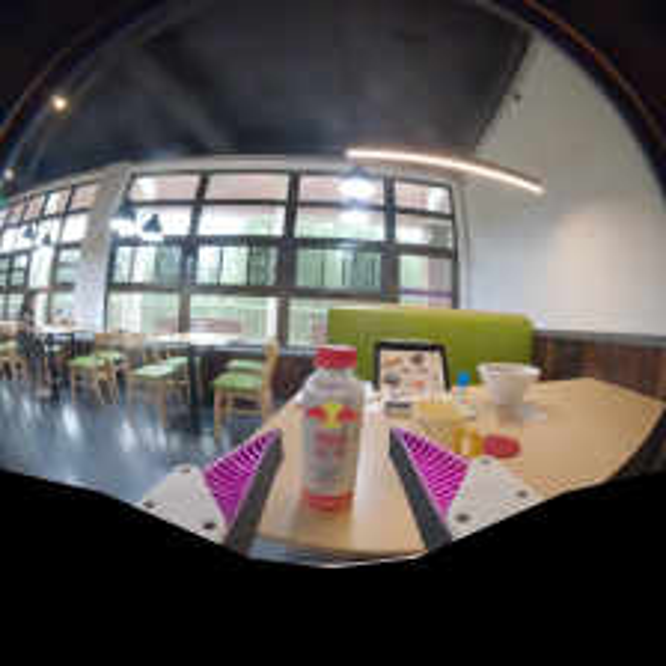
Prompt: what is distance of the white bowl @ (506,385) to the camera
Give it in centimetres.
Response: 57.7

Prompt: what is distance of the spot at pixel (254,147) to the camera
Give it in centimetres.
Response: 275.8

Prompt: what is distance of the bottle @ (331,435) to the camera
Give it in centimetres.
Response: 24.4

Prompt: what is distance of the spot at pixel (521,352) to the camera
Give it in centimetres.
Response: 134.2

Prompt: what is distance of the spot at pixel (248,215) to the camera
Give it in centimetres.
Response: 309.4

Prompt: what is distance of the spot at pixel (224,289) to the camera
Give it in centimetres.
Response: 315.6

